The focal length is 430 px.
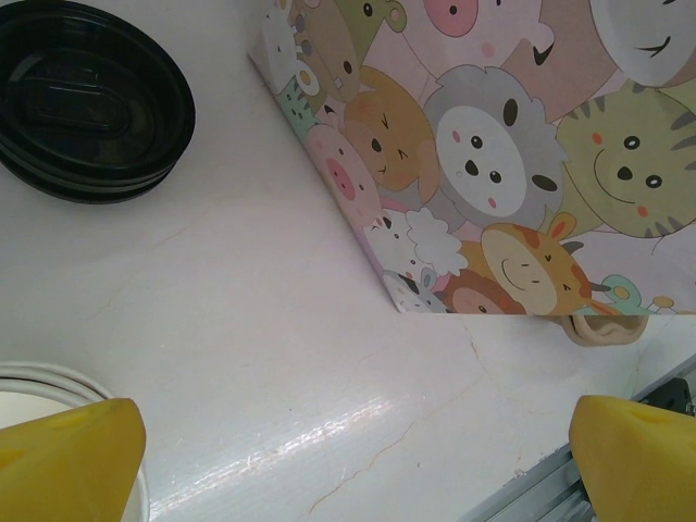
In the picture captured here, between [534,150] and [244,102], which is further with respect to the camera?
[244,102]

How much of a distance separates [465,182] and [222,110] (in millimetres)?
164

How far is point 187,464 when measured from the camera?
239 millimetres

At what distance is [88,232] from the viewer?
227mm

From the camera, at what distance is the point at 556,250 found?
0.173 m

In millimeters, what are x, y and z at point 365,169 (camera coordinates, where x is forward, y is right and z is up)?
(243, 10, 52)

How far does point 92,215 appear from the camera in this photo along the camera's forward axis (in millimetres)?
229

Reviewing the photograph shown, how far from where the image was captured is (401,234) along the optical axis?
25.1 cm

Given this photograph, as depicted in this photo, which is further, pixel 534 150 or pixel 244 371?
pixel 244 371

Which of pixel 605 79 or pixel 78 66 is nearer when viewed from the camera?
pixel 605 79

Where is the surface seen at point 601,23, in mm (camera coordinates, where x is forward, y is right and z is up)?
(120, 72, 67)

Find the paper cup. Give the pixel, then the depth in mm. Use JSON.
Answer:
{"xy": [54, 378], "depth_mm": 199}

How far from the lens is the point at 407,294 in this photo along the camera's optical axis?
287 mm

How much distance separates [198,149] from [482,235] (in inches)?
6.84

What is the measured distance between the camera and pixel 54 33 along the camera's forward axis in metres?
0.199

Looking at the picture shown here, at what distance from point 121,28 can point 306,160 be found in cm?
12.6

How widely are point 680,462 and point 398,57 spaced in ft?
0.549

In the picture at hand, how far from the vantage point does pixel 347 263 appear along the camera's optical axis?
0.300 m
